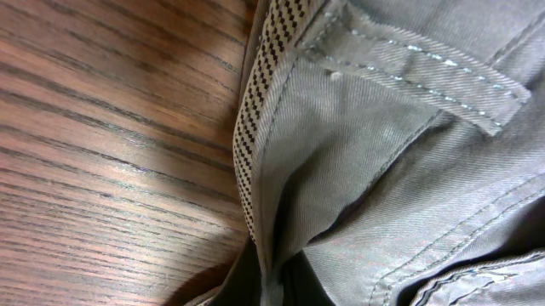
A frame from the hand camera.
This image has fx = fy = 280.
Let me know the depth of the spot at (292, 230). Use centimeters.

That's 9.3 centimeters.

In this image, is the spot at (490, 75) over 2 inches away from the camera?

yes

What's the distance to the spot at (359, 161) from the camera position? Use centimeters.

9.3 centimeters.

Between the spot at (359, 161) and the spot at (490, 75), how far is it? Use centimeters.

Around 4.6 centimeters.

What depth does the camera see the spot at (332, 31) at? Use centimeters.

It's about 7.2 centimeters away.

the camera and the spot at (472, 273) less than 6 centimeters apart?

no

